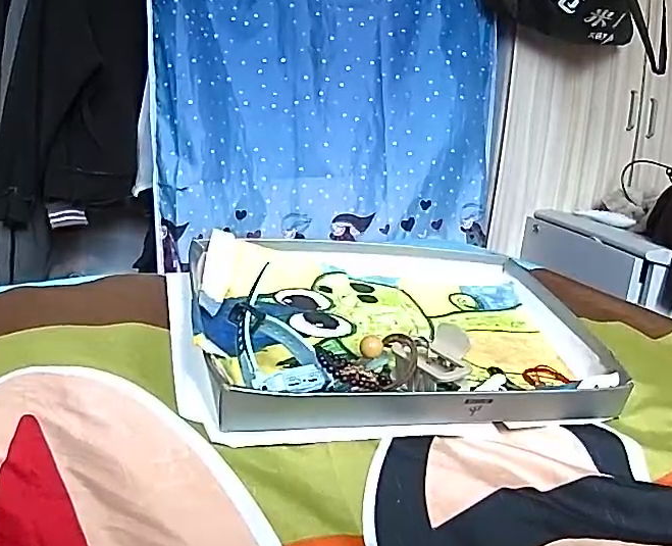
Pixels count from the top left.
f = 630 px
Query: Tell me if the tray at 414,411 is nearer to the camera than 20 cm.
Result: No.
